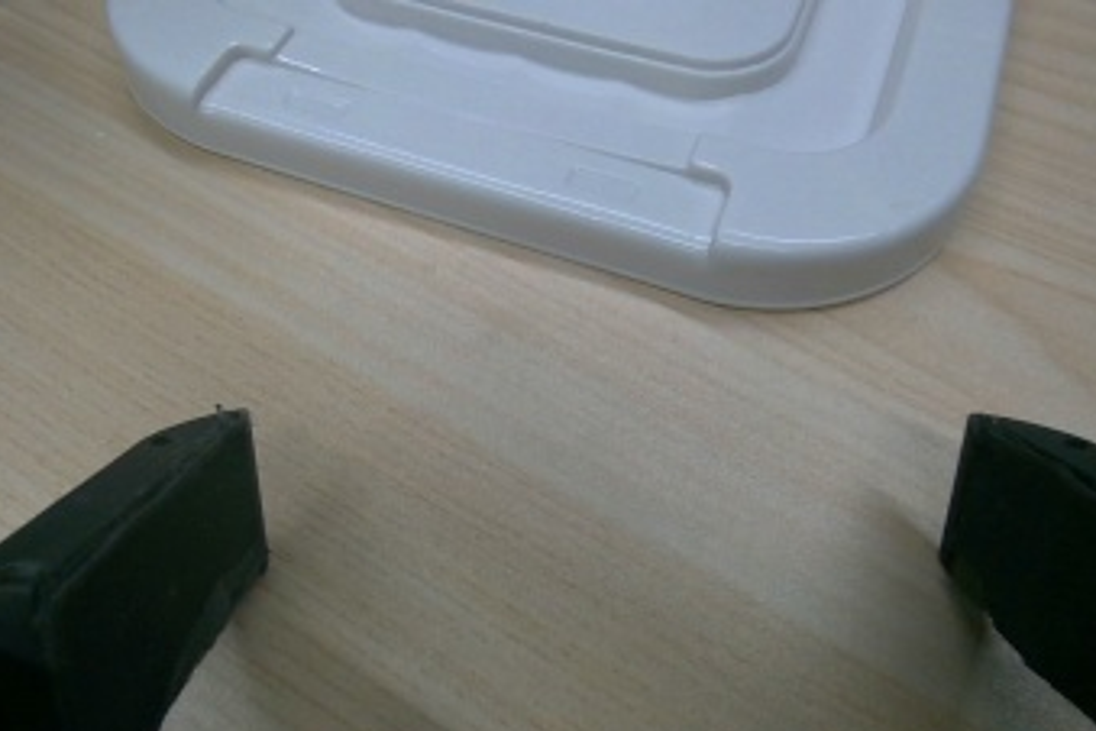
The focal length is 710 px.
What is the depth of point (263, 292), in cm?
11.7
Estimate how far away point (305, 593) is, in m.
0.094
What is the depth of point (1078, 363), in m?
0.110
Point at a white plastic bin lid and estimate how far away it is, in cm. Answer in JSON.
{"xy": [722, 147], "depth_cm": 11.4}
